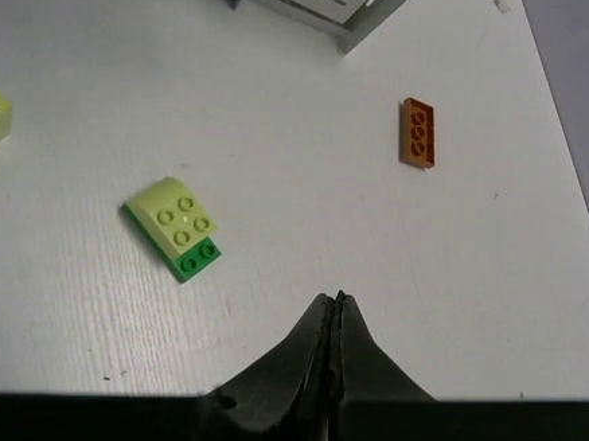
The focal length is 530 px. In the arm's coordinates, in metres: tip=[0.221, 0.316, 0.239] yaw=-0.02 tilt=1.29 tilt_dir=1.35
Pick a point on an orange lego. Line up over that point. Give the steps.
Orange lego: pixel (417, 116)
Going straight down, the gripper lands at: (137, 372)
Gap right in the picture ≈ 0.220 m
Gap up in the picture ≈ 0.256 m
Picture right, in the arm's axes = (cos(yaw), sin(yaw)) = (cos(-0.02), sin(-0.02)) = (1.000, -0.020)
Picture up, in the arm's axes = (-sin(yaw), cos(yaw)) = (0.020, 1.000)
Move = gap right × picture right + gap up × picture up = 0.220 × (1.000, -0.020) + 0.256 × (0.020, 1.000) = (0.225, 0.252) m
Goal = tip + move = (0.221, 0.316) + (0.225, 0.252) = (0.446, 0.568) m
Length of the move = √(0.225² + 0.252²) = 0.338 m
Already lined up (within 0.02 m)? 0.338 ≥ 0.02, so no
